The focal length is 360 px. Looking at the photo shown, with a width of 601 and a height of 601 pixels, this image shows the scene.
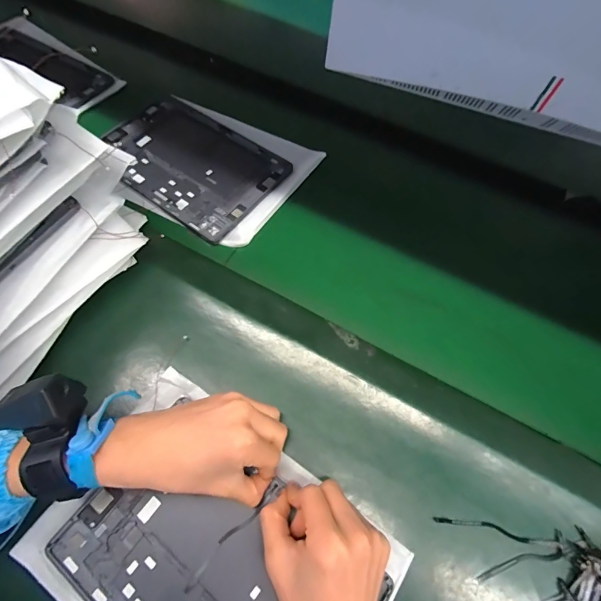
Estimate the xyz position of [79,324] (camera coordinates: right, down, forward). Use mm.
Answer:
(-256, 28, 423)

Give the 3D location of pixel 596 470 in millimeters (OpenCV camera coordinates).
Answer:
(288, 165, 355)

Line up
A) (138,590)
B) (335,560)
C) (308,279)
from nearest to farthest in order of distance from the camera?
(335,560)
(138,590)
(308,279)

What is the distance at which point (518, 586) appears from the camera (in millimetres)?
314

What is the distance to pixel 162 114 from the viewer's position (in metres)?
0.564

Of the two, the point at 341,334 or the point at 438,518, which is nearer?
the point at 438,518

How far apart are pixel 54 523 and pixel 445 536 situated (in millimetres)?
349

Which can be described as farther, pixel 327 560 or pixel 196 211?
pixel 196 211

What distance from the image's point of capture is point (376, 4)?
1.264ft

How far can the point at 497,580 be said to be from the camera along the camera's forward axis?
315mm

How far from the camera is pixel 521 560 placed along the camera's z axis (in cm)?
32.2

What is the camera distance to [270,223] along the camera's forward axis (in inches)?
18.80

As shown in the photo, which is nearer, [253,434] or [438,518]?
[253,434]

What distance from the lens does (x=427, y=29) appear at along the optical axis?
37.8 centimetres

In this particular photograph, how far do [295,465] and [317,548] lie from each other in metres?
0.094

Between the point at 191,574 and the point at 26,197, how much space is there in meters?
0.350

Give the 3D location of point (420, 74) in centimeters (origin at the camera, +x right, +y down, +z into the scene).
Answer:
(13.6, -25.7, 41.4)

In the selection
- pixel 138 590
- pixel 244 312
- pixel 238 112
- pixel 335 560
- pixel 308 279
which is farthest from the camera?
pixel 238 112

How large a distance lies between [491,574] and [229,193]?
49.8 cm

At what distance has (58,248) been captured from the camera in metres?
0.364

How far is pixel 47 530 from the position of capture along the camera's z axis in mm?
321

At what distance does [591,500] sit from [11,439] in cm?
50.9

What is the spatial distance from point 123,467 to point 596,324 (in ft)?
2.321
